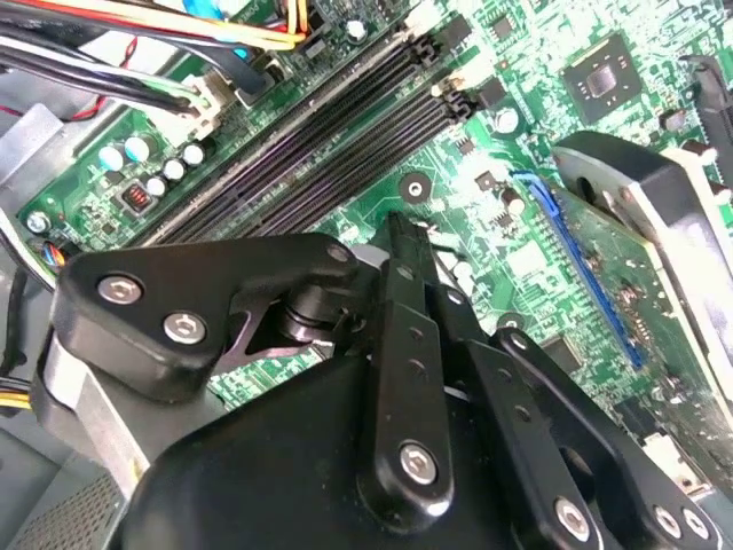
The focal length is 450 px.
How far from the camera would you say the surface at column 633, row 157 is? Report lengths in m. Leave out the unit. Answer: 0.105
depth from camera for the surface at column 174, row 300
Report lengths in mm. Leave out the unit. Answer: 77
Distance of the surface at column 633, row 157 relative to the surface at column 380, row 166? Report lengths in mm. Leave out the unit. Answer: 79
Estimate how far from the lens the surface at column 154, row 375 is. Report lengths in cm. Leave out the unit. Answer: 6.8
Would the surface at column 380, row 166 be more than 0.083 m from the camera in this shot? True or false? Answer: true
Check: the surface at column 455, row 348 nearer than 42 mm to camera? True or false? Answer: false
